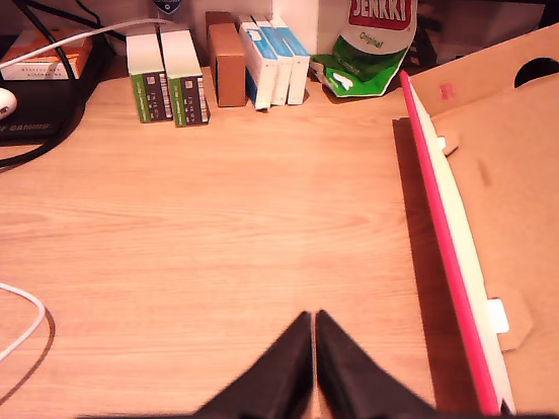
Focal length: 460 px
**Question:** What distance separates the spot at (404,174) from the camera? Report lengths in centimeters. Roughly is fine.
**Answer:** Somewhere near 39 cm.

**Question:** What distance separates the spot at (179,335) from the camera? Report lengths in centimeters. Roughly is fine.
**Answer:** Somewhere near 26 cm.

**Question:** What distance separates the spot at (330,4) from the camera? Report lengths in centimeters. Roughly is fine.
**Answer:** Somewhere near 55 cm.

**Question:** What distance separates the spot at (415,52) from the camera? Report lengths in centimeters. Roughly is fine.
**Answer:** Somewhere near 57 cm.

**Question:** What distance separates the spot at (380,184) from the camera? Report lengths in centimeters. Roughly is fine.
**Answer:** Somewhere near 38 cm.

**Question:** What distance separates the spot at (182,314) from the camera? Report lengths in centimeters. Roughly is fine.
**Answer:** Somewhere near 27 cm.

